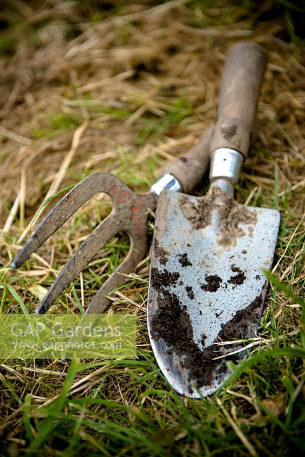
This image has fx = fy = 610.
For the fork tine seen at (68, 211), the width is 1.2 centimeters.
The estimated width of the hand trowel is 8.3 centimeters.
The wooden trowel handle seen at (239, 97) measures 3.0 centimeters across.
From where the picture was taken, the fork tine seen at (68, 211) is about 40.7 centimeters away.
